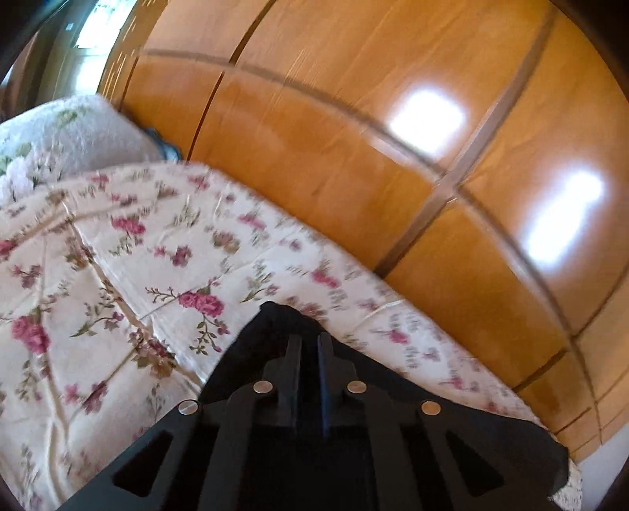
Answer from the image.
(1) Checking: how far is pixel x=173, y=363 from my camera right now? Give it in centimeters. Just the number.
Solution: 10.7
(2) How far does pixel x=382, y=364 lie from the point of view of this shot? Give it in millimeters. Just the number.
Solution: 186
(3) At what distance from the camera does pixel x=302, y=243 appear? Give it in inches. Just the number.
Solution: 10.2
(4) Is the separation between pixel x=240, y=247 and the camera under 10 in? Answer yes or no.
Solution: Yes.
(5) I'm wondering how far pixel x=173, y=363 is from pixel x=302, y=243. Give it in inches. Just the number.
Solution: 7.2
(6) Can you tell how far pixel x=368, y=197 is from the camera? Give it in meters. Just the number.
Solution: 0.293
